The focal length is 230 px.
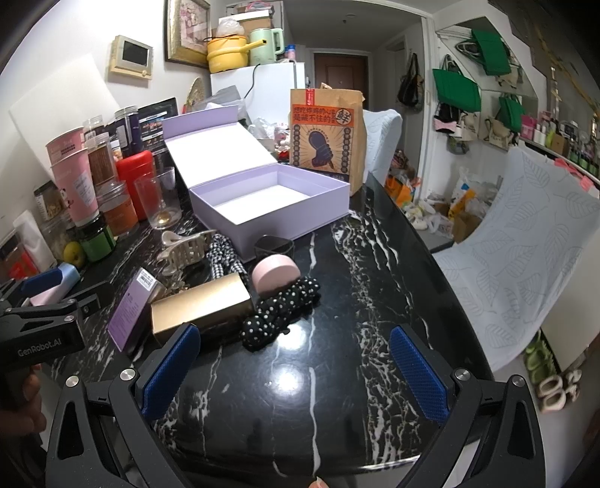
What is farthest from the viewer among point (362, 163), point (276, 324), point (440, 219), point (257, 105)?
point (440, 219)

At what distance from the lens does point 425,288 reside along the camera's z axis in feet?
0.835

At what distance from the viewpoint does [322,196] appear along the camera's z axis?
350 millimetres

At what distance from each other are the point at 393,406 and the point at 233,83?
1.366m

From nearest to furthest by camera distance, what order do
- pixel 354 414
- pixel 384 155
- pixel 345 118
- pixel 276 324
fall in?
pixel 354 414 → pixel 276 324 → pixel 345 118 → pixel 384 155

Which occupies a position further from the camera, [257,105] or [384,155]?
[257,105]

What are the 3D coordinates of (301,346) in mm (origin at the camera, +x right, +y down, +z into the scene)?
(5, 85, 205)

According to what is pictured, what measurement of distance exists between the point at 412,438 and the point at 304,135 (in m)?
0.527

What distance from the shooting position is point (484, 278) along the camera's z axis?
0.555 m

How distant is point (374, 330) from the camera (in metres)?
0.213

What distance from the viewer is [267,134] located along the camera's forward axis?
639 millimetres

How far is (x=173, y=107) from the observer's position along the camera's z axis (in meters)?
0.453

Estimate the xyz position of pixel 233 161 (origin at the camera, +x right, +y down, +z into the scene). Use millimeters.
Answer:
(-142, -217, 484)

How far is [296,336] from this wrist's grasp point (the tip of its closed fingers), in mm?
95

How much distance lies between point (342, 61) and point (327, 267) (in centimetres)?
415.0

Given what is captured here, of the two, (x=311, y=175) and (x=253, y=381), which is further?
(x=311, y=175)

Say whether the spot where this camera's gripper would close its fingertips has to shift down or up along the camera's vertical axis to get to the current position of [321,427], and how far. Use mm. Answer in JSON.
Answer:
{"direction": "down", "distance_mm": 94}

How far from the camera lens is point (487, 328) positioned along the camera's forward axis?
1.491 ft

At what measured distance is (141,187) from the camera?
0.341 m

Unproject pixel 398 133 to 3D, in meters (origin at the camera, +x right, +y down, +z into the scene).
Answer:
(0.339, -0.405, 0.630)

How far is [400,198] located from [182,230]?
77.23 inches

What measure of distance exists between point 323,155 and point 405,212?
170.7 centimetres

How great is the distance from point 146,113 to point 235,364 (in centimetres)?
62.6

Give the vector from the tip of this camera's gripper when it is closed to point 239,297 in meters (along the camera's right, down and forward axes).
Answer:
(-0.053, 0.001, 0.078)

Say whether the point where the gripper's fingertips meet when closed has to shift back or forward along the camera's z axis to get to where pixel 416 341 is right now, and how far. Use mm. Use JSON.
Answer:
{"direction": "back", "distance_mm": 42}

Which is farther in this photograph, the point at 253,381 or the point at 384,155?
the point at 384,155

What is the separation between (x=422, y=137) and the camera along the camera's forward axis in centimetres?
174.7
